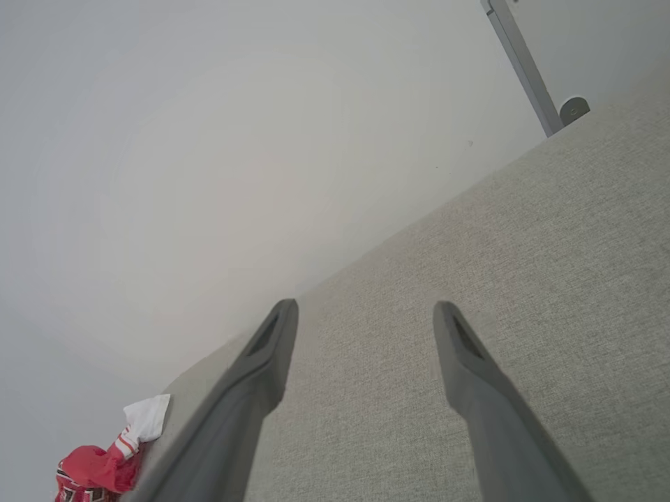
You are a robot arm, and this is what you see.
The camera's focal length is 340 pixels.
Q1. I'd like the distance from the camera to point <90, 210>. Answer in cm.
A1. 64.0 centimeters

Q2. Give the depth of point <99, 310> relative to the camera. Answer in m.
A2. 0.735 meters

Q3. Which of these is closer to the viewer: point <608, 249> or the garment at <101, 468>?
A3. point <608, 249>

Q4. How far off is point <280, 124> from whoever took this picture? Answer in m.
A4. 0.546 meters

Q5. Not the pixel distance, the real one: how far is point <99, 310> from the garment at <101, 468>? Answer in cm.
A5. 37.1 centimeters

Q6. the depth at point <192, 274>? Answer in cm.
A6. 70.9 centimeters

